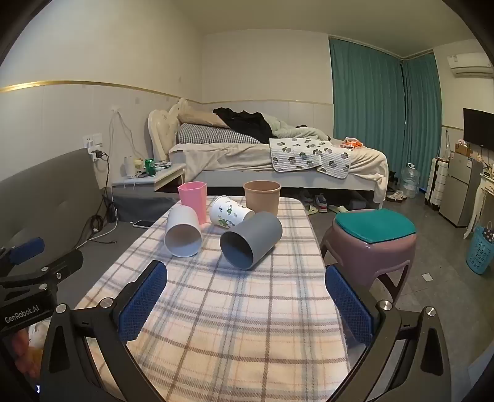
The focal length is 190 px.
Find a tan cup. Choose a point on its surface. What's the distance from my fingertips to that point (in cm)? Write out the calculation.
Where the fingertips would meet: pixel (248, 260), depth ≈ 12.9 cm
Tan cup: pixel (261, 195), depth ≈ 41.4 cm
Ahead = object depth − fingertip depth = 41.4 − 12.9 = 28.5 cm
Right of the fingertips ≈ 3.2 cm
Down from the fingertips ≈ -6.4 cm
Distance = √(ahead² + right² + down²) = √(28.5² + 3.2² + (-6.4)²) = 29.4 cm
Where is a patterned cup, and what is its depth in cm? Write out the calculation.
Location: (229, 211)
Edges: (221, 226), (235, 201)
Size in the image = √((235 − 221)² + (226 − 201)²) = 29 px
Actual size ≈ 6.1 cm
Depth = focal length × actual size / size in the image = 190 × 6.1 / 29 = 40.0 cm
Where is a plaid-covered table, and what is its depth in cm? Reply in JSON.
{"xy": [222, 324], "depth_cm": 20.7}
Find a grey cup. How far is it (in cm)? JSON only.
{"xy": [251, 239], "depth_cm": 28.4}
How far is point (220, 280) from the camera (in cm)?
28.4
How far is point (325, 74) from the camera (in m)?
2.30
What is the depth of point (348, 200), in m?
1.77
